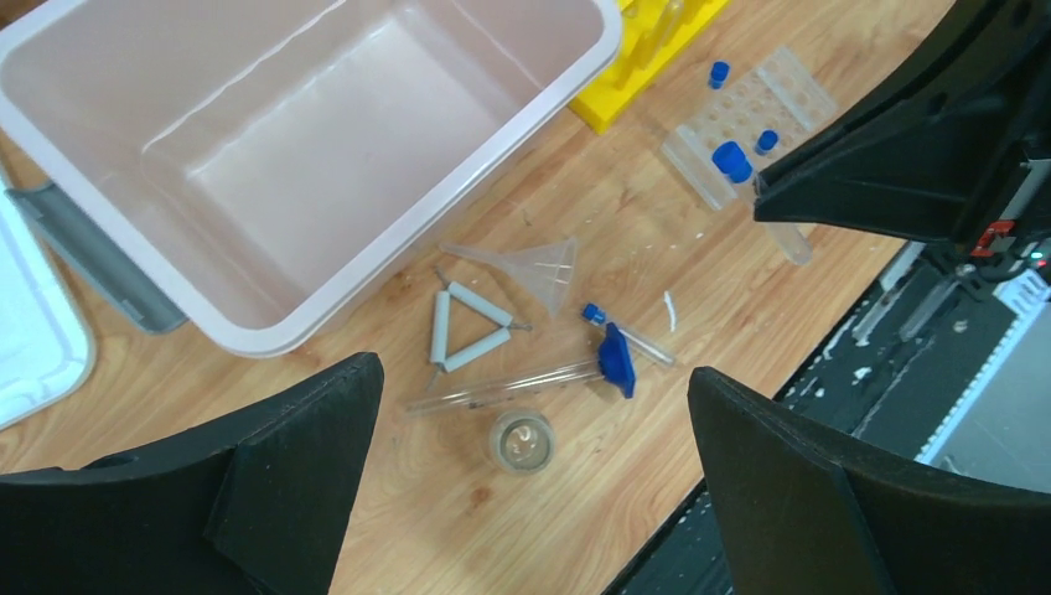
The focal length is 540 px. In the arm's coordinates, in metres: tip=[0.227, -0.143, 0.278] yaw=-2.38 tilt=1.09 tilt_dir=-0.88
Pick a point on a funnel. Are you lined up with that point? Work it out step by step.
Funnel: at (538, 267)
Spot straight below the gripper: (492, 399)
Offset right in the picture ≈ 0.034 m
Offset up in the picture ≈ 0.105 m
Picture right, in the arm's axes = (cos(yaw), sin(yaw)) = (cos(-2.38), sin(-2.38)) = (-0.724, -0.690)
Picture up, in the arm's axes = (-sin(yaw), cos(yaw)) = (0.690, -0.724)
Move = offset right * picture right + offset up * picture up = 0.034 * (-0.724, -0.690) + 0.105 * (0.690, -0.724) = (0.048, -0.099) m
Target = tip + move = (0.227, -0.143) + (0.048, -0.099) = (0.275, -0.242) m
Length of the move = sqrt(0.048^2 + (-0.099)^2) = 0.110 m
Lined up (within 0.02 m)? 0.110 >= 0.02, so no
